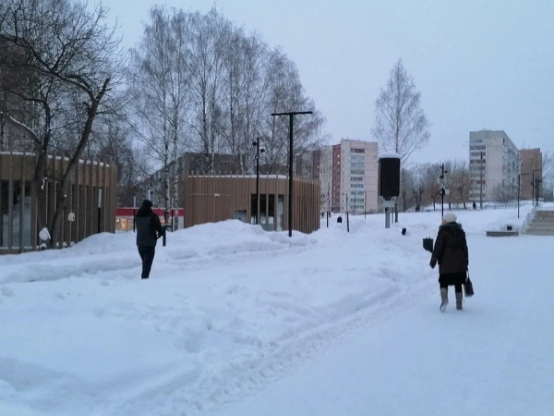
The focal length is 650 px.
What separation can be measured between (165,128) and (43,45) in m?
13.7

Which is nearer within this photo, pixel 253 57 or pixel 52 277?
pixel 52 277

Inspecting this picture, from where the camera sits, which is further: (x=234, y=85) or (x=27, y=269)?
(x=234, y=85)

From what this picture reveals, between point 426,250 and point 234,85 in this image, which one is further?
point 234,85

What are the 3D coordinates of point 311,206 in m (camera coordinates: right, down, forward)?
(2.20, -0.09, 41.16)

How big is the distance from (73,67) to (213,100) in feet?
50.3

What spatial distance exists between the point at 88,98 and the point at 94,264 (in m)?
15.3

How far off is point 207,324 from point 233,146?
34429 millimetres

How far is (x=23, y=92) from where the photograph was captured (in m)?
24.2

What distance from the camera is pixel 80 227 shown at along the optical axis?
26.2m

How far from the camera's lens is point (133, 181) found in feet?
204

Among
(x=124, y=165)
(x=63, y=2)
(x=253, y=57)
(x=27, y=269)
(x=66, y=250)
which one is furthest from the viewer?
(x=124, y=165)

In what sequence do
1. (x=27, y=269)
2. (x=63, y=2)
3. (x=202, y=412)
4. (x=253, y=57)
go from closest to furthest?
(x=202, y=412)
(x=27, y=269)
(x=63, y=2)
(x=253, y=57)

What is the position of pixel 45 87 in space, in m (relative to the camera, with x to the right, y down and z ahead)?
(-8.93, -4.66, 25.73)

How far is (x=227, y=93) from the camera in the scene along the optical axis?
134ft

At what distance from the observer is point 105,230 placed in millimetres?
28067

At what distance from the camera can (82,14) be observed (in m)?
25.7

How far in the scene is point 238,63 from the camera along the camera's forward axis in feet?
134

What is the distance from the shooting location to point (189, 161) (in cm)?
4816

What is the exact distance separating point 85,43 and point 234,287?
1697 centimetres

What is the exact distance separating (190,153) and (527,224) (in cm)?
2259

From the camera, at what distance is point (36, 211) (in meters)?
23.4

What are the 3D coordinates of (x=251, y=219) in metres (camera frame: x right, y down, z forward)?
(-1.37, 0.63, 35.49)
